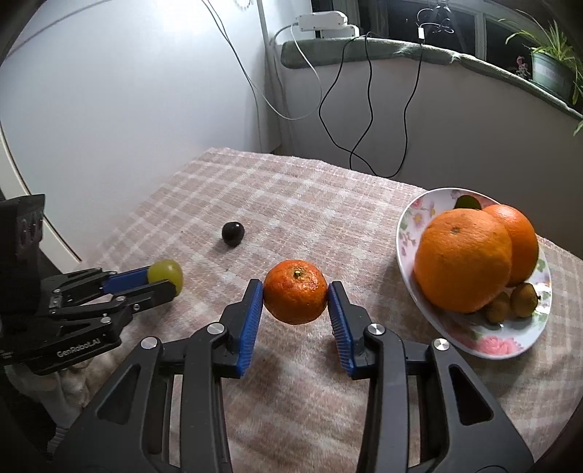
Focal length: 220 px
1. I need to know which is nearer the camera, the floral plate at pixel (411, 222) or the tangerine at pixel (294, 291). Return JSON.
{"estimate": "tangerine"}
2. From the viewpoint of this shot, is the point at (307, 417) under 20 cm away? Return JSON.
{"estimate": true}
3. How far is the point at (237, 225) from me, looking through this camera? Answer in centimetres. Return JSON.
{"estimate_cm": 22.2}
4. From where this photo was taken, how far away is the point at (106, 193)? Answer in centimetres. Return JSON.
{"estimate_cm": 27.7}
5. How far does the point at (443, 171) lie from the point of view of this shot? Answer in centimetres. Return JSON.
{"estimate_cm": 45.1}
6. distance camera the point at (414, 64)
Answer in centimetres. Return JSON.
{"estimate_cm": 31.7}
